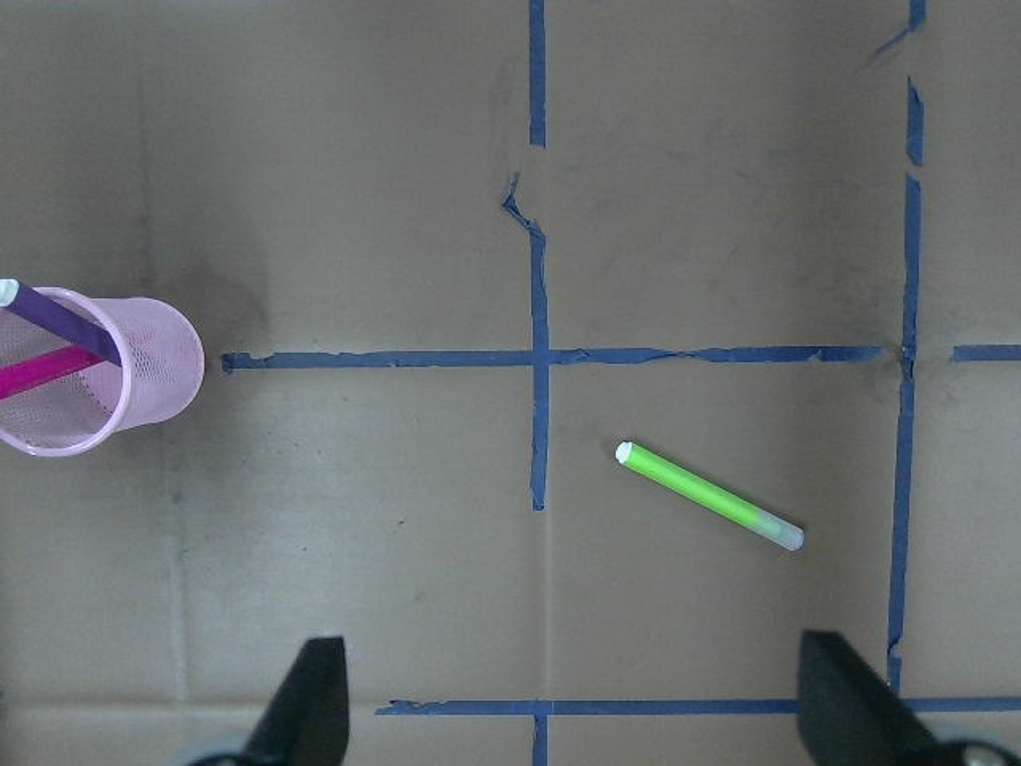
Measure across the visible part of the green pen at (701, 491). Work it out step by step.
Actual size ≈ 13.5 cm
Edges: (617, 448), (802, 543)
Size in the image = √((802 − 617)² + (543 − 448)²) = 208 px
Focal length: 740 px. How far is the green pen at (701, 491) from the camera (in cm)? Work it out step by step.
Depth = focal length × actual size / size in the image = 740 × 13.5 / 208 = 48.0 cm
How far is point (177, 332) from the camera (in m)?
0.457
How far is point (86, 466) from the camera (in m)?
0.492
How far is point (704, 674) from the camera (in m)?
0.499
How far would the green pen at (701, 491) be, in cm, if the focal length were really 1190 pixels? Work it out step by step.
Depth = focal length × actual size / size in the image = 1190 × 13.5 / 208 = 77.2 cm
